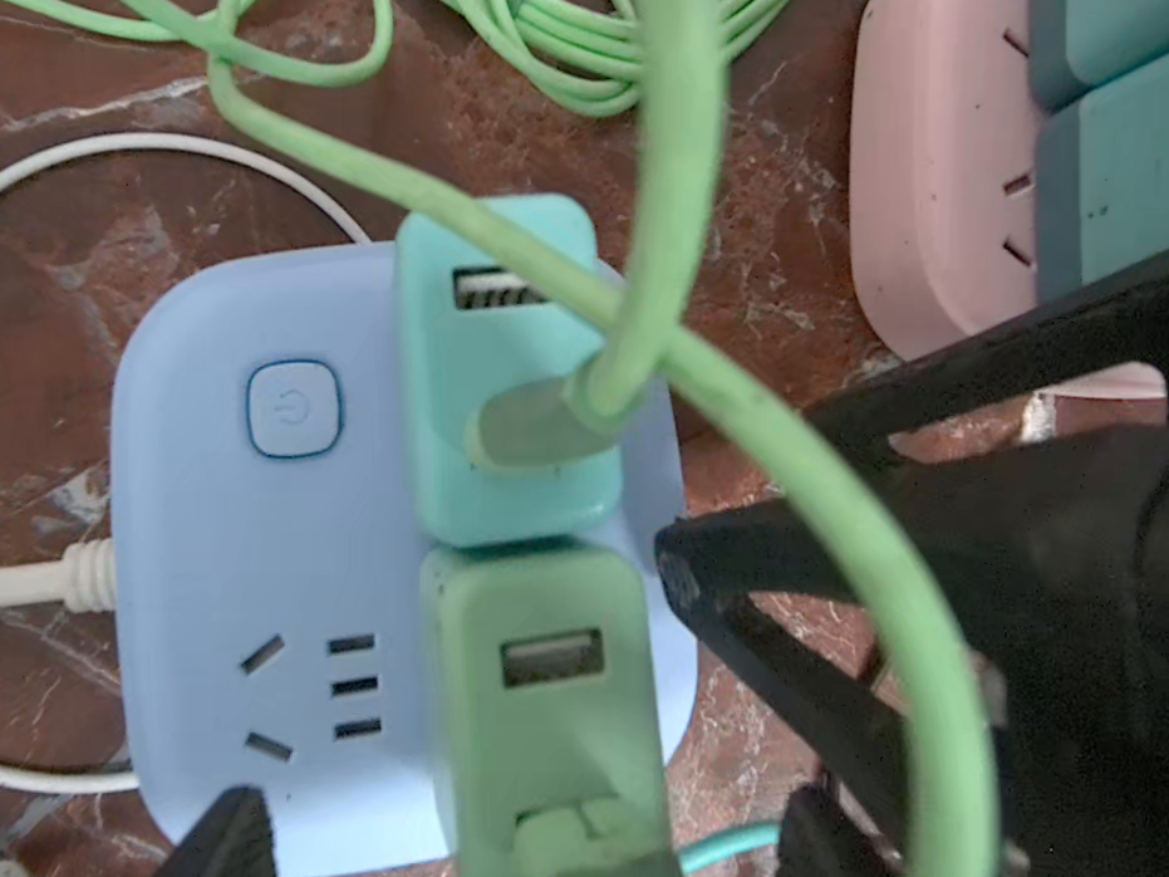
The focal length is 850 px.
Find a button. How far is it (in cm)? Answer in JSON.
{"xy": [291, 406], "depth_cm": 14.3}
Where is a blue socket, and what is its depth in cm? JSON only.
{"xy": [266, 601], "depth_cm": 14.0}
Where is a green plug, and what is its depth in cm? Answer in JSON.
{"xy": [546, 716], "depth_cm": 9.9}
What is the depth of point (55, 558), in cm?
16.8
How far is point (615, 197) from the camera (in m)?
0.194
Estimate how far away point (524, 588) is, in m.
0.101
